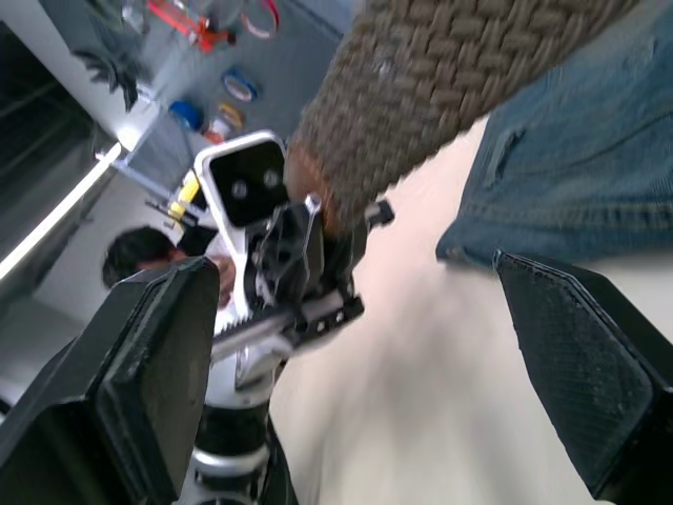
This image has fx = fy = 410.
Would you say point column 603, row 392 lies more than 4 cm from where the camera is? yes
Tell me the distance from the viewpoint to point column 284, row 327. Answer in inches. approx. 7 in
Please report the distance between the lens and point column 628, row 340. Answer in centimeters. approx. 6 cm
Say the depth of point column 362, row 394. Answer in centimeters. approx. 42 cm
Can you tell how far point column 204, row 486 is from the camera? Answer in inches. approx. 11 in
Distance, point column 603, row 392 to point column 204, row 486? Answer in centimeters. approx. 30 cm
